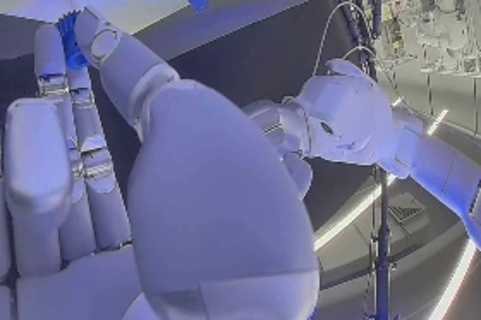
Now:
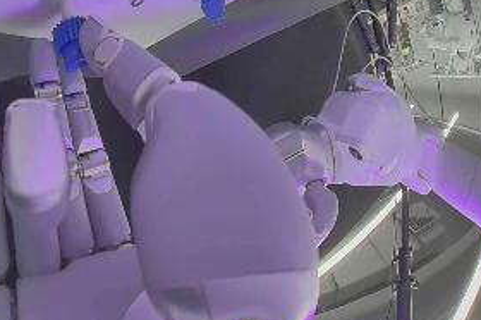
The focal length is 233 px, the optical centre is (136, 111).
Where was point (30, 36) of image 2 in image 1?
[37, 20]
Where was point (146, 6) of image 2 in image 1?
out of view
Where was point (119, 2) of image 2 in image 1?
out of view
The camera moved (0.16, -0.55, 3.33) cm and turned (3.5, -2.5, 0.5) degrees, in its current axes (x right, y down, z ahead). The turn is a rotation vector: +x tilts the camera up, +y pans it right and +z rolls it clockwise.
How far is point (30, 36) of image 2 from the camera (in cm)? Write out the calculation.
In image 1: (37, 20)
Lens distortion: too large to triangulate
Depth ≈ 16.4 cm
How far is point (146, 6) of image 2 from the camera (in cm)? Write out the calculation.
In image 1: out of view, so can't triangulate
Depth ≈ 18.5 cm
